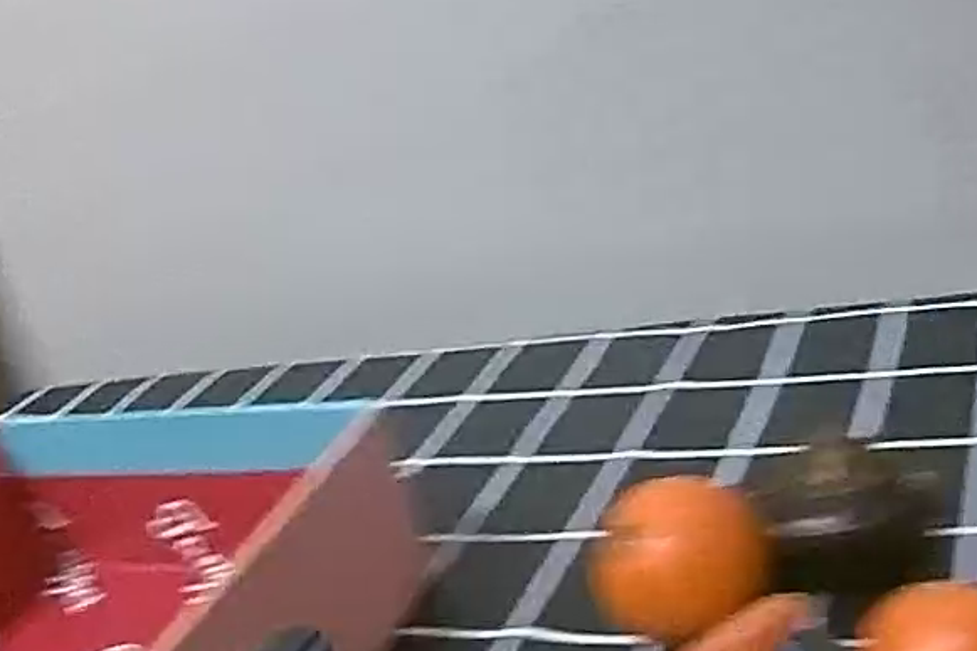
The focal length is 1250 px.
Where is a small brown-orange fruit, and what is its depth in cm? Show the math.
Pixel: (683, 557)
Endpoints: (598, 600), (751, 509)
Span in pixels = sqrt((751 - 598)^2 + (600 - 509)^2) = 178 px
True span: about 4.2 cm
Depth = focal length * true span / span in pixels = 1250 * 4.2 / 178 = 29.5 cm
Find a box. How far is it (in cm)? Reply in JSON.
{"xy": [58, 566], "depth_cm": 41.3}
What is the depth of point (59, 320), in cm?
66.2
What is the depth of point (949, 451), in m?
0.351
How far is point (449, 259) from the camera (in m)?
0.552
